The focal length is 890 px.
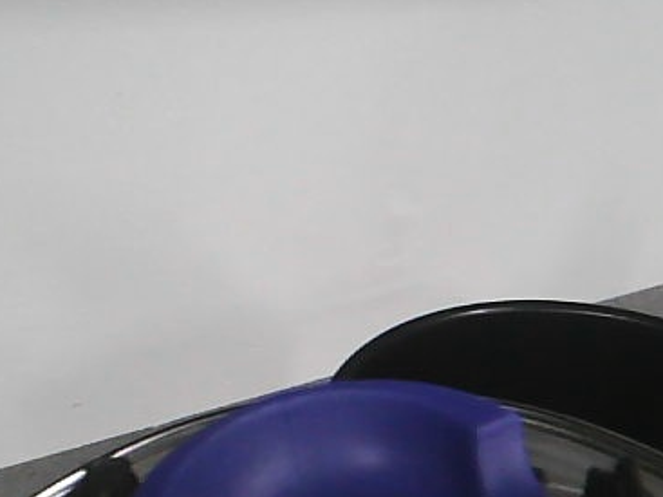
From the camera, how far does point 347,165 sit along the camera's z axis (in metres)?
0.496

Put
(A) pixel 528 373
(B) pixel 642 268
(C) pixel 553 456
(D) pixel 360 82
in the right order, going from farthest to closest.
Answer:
1. (B) pixel 642 268
2. (D) pixel 360 82
3. (A) pixel 528 373
4. (C) pixel 553 456

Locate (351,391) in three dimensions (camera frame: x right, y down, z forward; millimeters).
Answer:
(3, 18, 112)

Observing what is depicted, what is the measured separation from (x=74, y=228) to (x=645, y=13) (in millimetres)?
366

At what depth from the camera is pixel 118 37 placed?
0.416 meters

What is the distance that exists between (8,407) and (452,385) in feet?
0.803

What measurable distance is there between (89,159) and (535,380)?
23.2cm

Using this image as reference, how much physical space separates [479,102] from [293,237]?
5.34 inches

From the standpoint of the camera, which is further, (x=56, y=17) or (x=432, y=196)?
(x=432, y=196)

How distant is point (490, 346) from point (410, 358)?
37 millimetres

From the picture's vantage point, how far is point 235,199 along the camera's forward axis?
475mm

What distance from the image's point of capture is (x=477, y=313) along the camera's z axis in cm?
34.2

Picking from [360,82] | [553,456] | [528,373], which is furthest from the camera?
[360,82]

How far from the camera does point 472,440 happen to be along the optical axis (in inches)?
4.00

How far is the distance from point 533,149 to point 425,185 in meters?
0.080

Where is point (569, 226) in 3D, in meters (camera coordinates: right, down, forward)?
(0.161, -0.015, 0.596)

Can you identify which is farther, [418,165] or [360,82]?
[418,165]

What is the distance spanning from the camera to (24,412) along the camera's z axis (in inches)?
18.54

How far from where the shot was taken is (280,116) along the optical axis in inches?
18.37

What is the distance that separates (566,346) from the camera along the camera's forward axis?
1.147 feet

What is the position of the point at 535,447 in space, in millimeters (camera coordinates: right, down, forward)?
(42, 41, 182)

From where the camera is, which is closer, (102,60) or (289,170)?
(102,60)

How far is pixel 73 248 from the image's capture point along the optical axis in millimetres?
446
